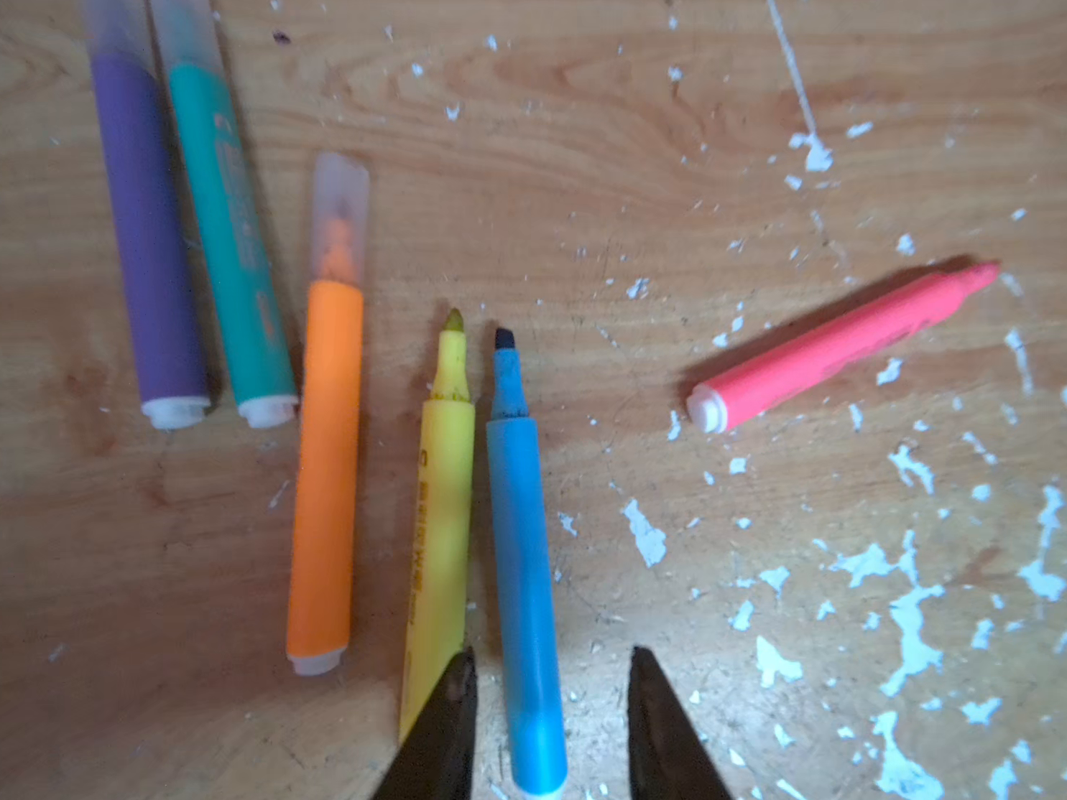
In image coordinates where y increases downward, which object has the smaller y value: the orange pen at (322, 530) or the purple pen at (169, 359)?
The purple pen
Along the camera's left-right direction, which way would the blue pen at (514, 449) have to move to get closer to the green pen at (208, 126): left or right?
Left
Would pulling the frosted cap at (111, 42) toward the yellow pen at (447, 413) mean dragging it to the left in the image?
No
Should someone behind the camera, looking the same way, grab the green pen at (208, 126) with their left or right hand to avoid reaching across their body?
Left
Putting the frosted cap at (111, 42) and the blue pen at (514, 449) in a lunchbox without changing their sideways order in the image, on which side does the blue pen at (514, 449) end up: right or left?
Right
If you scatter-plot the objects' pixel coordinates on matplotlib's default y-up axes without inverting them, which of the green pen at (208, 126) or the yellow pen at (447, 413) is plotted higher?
The yellow pen
